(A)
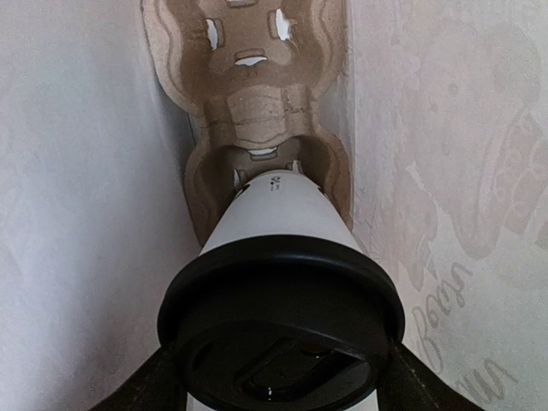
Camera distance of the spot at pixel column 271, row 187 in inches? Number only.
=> 5.7
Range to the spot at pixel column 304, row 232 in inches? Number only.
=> 3.6
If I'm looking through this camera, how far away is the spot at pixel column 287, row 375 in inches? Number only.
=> 3.4
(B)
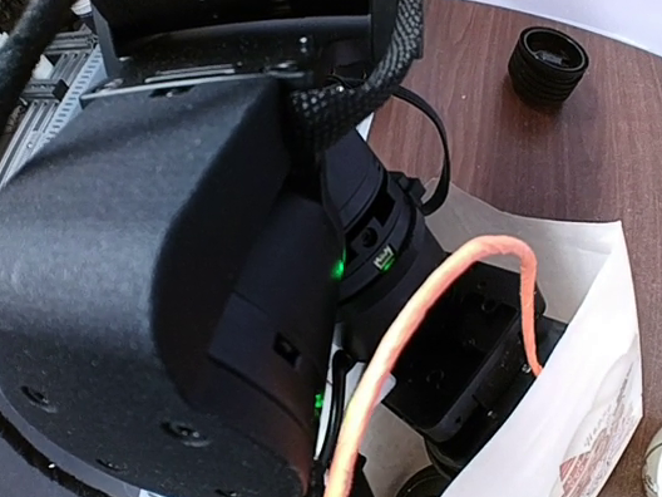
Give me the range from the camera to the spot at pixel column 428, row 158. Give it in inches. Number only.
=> 18.2
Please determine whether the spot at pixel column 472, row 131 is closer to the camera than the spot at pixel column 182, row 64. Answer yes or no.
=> no
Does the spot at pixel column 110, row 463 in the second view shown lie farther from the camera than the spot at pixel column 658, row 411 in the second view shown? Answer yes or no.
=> no
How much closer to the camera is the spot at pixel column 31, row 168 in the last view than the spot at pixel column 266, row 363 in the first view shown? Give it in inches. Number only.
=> 1.0
